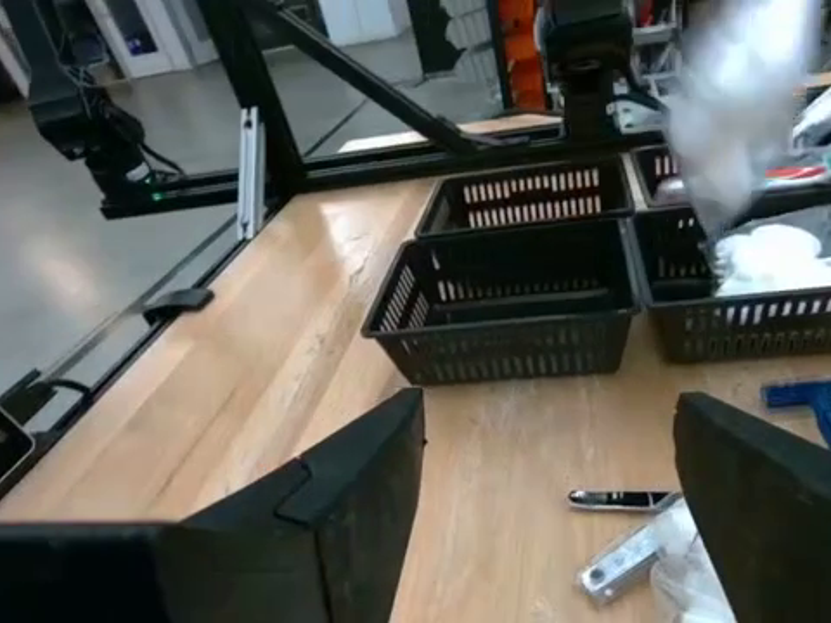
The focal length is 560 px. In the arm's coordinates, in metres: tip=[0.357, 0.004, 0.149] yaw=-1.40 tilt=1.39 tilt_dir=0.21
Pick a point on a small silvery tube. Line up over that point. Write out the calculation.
Small silvery tube: at (622, 502)
Where the gripper would land: below the picture
Offset right in the picture ≈ 0.024 m
Offset up in the picture ≈ 0.090 m
Picture right, in the arm's axes = (cos(yaw), sin(yaw)) = (cos(-1.40), sin(-1.40)) = (0.170, -0.985)
Picture up, in the arm's axes = (-sin(yaw), cos(yaw)) = (0.985, 0.170)
Move = offset right × picture right + offset up × picture up = 0.024 × (0.170, -0.985) + 0.090 × (0.985, 0.170) = (0.093, -0.008) m
New position = tip + move = (0.357, 0.004) + (0.093, -0.008) = (0.450, -0.004) m
Length of the move = √(0.093² + (-0.008)²) = 0.093 m
Lined up before the move (within 0.02 m)? 0.093 ≥ 0.02, so no
